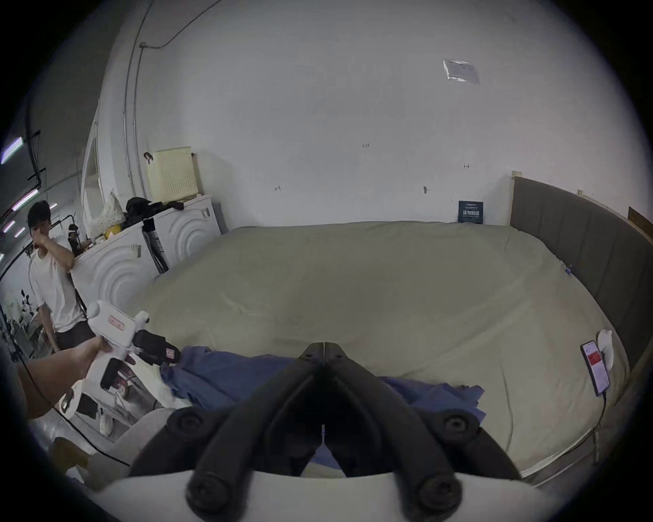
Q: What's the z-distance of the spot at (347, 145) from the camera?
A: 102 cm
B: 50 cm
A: A: 102 cm
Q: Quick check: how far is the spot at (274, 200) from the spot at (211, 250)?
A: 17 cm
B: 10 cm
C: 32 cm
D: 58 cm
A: D: 58 cm
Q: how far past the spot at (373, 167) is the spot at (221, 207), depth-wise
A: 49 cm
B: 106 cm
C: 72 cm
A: A: 49 cm
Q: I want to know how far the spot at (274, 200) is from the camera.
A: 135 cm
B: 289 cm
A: A: 135 cm
